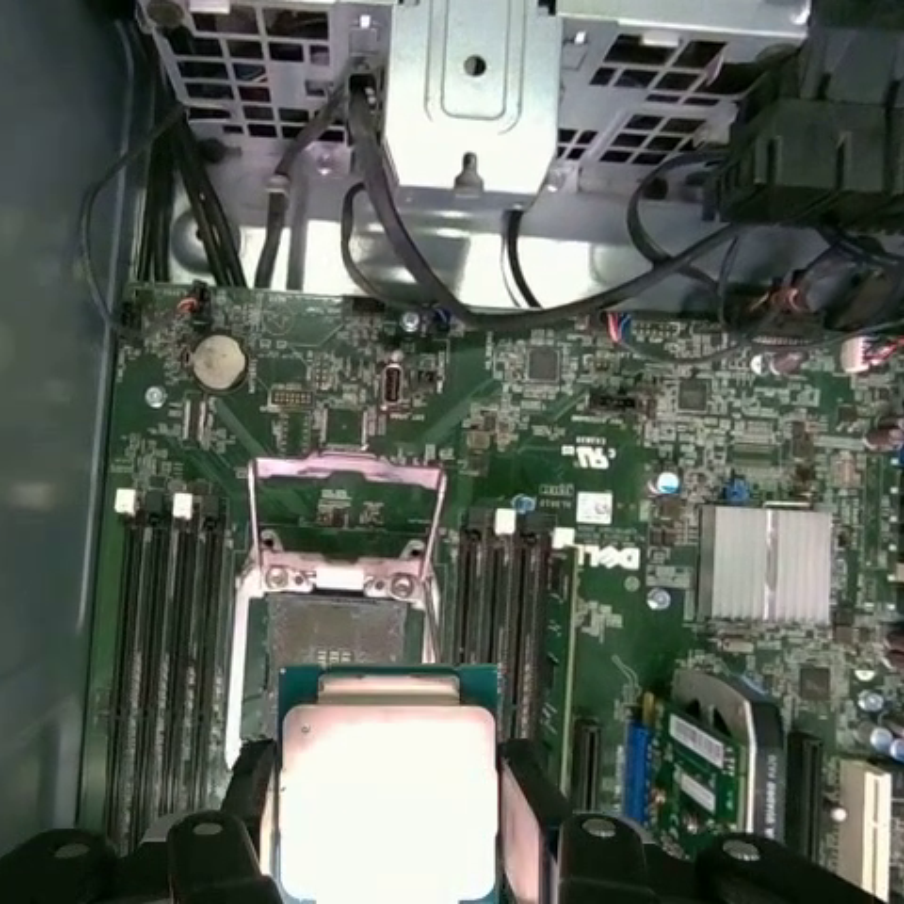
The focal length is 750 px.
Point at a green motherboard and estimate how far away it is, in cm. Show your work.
Pixel: (603, 466)
Edge pixels: (99, 562), (890, 614)
Size in pixels = sqrt((890 - 99)**2 + (614 - 562)**2) = 793 px
True size ~ 30.1 cm
Depth = focal length * true size / size in pixels = 750 * 30.1 / 793 = 28.5 cm
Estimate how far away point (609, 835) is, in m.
0.10
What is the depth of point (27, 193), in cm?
20.6
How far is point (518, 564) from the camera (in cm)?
27.7
